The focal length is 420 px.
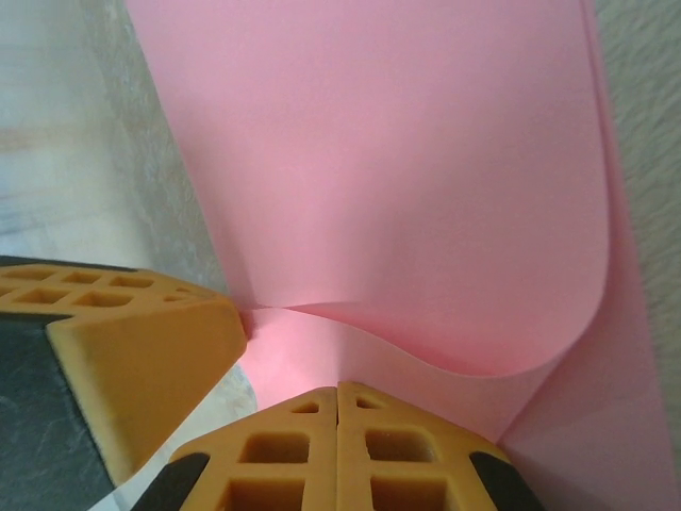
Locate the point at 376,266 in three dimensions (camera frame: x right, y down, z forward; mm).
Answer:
(7, 2, 75)

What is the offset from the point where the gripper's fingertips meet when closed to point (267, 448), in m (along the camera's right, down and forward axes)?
(-0.013, 0.000, -0.021)

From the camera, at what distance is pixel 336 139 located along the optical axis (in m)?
0.073

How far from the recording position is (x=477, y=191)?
0.056 m

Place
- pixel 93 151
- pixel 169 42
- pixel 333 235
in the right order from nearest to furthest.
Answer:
pixel 333 235, pixel 169 42, pixel 93 151

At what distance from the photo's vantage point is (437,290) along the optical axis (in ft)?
0.217

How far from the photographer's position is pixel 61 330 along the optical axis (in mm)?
74

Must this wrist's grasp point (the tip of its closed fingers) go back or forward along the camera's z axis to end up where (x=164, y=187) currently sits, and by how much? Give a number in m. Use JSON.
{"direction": "forward", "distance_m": 0.042}

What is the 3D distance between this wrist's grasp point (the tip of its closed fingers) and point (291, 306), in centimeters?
2.5

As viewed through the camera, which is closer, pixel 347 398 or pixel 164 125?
pixel 347 398

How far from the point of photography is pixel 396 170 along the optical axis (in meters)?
0.065

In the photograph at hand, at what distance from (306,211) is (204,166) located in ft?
0.137

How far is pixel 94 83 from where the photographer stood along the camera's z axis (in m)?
0.156

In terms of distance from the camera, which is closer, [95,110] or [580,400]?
[580,400]

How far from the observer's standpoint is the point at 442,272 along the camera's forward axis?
0.064 meters

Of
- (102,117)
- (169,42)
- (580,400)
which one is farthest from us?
(102,117)

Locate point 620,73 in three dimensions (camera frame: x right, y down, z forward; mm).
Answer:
(28, -18, 41)

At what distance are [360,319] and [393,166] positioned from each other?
32mm

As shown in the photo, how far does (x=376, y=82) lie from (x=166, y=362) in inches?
2.70

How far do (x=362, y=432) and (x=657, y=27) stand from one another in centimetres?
6.5

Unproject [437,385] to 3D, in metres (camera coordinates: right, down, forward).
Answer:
(0.017, 0.023, 0.072)

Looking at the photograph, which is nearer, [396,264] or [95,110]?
[396,264]

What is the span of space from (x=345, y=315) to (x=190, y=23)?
7.5 centimetres

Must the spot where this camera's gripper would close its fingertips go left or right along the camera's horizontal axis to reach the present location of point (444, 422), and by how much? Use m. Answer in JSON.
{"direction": "right", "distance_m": 0.018}

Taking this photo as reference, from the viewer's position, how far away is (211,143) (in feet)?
0.344

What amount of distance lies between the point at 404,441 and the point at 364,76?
0.061 meters

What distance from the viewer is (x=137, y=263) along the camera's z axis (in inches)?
7.13
